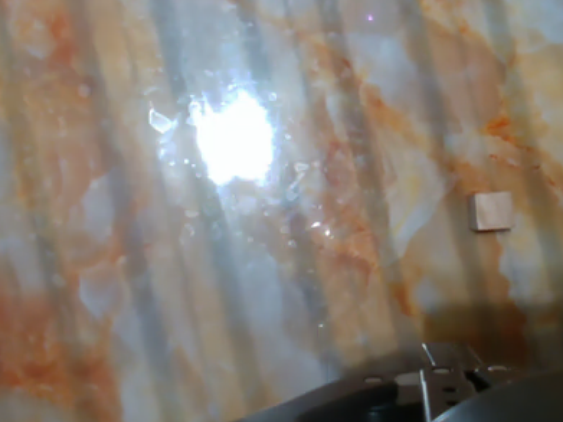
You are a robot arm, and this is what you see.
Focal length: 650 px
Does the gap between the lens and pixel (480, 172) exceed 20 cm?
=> yep
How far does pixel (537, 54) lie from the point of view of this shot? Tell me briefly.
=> Judging by eye, pixel (537, 54) is 35.6 cm from the camera.
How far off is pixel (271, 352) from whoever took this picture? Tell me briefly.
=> The distance from the camera to pixel (271, 352) is 36.4 cm.
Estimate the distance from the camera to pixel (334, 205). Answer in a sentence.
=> The estimated depth of pixel (334, 205) from the camera is 36.3 cm.
